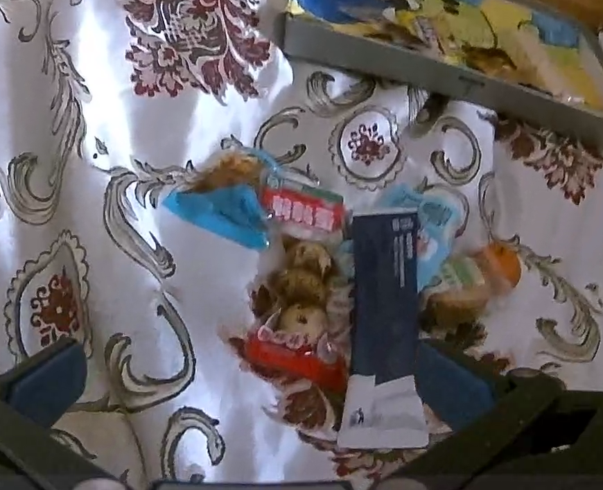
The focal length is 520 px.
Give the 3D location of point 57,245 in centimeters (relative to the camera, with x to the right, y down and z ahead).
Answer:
(-13.6, 0.1, 26.4)

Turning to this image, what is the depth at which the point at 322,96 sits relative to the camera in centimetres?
43.2

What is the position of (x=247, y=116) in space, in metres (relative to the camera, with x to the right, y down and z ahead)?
(-0.043, -0.105, 0.410)

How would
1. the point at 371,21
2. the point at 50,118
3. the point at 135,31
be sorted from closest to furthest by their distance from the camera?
the point at 50,118
the point at 135,31
the point at 371,21

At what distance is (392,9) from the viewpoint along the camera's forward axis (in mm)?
521

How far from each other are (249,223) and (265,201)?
0.90 inches

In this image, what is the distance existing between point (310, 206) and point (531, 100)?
0.757 feet

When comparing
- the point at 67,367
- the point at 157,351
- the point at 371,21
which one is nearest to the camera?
the point at 67,367

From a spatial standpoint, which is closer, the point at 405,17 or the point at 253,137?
the point at 253,137

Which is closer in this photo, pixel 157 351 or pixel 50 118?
pixel 157 351

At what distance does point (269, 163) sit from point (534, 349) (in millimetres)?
225

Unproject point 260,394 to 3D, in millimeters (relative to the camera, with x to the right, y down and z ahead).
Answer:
(-19, 74, 246)

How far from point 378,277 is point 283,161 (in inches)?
4.94

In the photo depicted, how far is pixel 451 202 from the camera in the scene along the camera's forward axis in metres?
0.371

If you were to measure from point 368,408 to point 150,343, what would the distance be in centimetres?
11.4

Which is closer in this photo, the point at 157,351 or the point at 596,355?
the point at 157,351

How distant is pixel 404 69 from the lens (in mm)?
422

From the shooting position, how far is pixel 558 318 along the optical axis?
13.19 inches

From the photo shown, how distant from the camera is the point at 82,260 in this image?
24.2 cm

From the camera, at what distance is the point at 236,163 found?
1.173ft

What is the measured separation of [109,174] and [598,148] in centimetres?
42.8

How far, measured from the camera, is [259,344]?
268 millimetres

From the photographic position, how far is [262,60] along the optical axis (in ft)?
1.399
